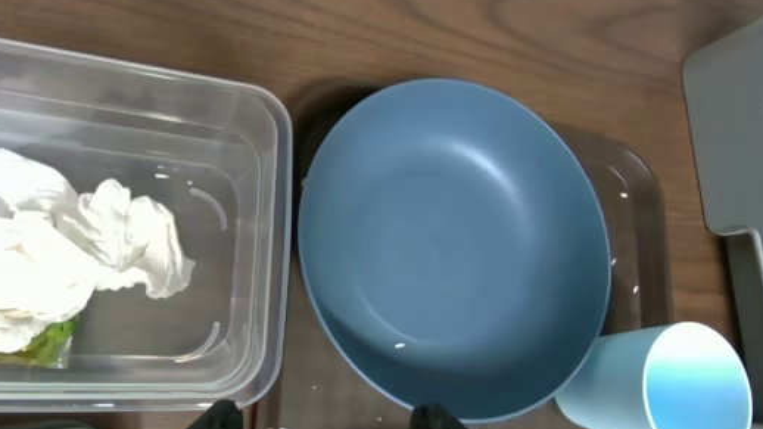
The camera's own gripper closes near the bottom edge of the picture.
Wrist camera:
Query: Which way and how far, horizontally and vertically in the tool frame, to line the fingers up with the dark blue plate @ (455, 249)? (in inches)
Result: right: 3.5 in, then down: 2.6 in
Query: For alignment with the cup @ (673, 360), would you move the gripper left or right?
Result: right
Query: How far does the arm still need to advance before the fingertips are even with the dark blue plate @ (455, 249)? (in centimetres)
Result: 22.4 cm
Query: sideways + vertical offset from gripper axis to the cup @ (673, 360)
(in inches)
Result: right: 8.4 in, then down: 4.4 in
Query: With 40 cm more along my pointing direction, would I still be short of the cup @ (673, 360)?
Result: no
